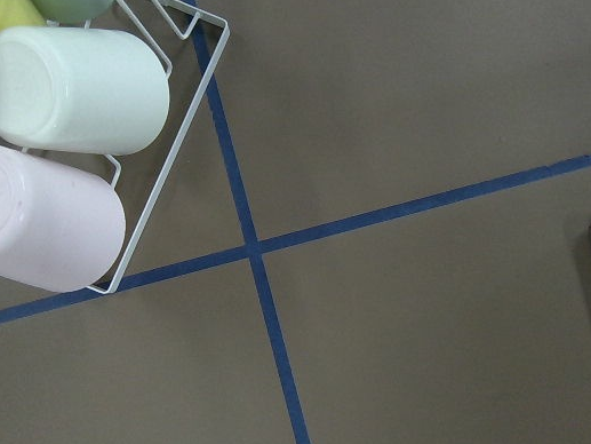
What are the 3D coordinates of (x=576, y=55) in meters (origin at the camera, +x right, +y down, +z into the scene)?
(0.220, -0.130, 0.421)

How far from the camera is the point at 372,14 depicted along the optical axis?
1.398 feet

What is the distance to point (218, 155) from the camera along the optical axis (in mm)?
413

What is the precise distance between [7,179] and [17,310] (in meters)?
0.193

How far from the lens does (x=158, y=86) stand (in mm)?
316

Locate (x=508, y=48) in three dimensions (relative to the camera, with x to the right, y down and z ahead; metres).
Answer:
(0.166, -0.135, 0.422)

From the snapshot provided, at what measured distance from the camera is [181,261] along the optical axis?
0.404 meters

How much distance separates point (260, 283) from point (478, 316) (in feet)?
0.543

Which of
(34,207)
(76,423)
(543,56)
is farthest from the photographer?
(543,56)

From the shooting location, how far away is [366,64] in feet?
1.382

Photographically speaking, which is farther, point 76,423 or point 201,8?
point 201,8

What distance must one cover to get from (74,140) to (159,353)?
18.6 centimetres

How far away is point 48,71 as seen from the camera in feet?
0.831

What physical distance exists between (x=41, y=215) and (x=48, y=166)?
32 mm

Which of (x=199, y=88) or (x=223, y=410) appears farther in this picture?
(x=199, y=88)

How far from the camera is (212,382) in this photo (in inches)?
15.44

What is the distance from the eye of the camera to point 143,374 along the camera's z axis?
15.48 inches

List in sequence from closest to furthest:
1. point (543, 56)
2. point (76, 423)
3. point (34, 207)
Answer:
point (34, 207) → point (76, 423) → point (543, 56)

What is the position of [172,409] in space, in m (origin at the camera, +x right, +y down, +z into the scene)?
(-0.092, 0.139, 0.390)

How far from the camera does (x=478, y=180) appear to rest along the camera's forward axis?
0.410 m

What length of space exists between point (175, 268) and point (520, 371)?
0.269 meters

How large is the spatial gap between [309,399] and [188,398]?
0.090m

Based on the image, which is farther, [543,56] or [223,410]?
[543,56]
